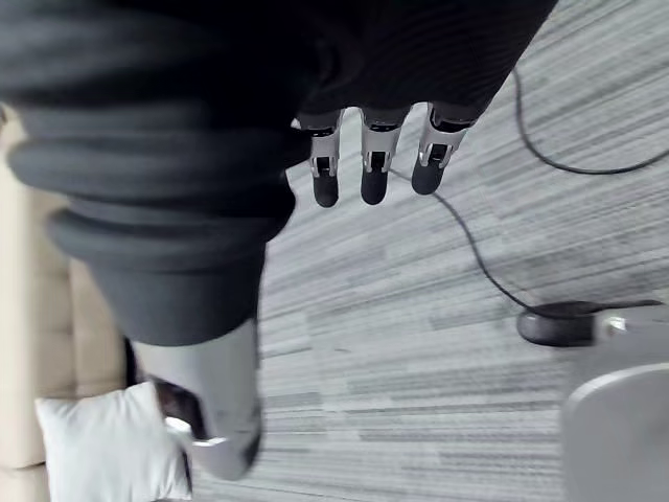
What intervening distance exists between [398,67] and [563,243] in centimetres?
59.5

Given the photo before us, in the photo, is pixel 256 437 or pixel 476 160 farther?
pixel 476 160

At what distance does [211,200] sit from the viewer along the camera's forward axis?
55 mm

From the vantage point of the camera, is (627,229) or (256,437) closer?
(256,437)

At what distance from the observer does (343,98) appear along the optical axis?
0.251 ft

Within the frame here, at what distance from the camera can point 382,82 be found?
0.235 feet

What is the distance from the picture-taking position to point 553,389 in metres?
0.511

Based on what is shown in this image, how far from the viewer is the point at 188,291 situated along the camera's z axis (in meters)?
0.068

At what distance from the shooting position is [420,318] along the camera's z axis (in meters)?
0.655

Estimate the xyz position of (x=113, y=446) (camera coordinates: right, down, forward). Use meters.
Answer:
(-0.668, 0.575, 0.986)

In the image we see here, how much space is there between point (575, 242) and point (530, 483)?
15.85 inches

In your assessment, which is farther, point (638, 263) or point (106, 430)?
point (106, 430)

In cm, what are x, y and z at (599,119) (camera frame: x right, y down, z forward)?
(44.9, -23.6, 51.3)

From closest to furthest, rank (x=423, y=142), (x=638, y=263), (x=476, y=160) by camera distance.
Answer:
(x=423, y=142)
(x=638, y=263)
(x=476, y=160)

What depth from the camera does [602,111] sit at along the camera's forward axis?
20.14 inches

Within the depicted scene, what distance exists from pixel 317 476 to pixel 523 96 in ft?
3.042

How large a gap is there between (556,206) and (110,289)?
2.137ft

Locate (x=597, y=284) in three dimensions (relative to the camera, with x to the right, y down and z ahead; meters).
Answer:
(0.425, 0.034, 0.492)

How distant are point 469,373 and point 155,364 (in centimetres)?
61.9

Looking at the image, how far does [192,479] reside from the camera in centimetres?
101.3

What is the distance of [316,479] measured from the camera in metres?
0.757

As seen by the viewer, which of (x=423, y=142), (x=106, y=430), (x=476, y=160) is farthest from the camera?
(x=106, y=430)

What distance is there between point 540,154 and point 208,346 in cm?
66.5
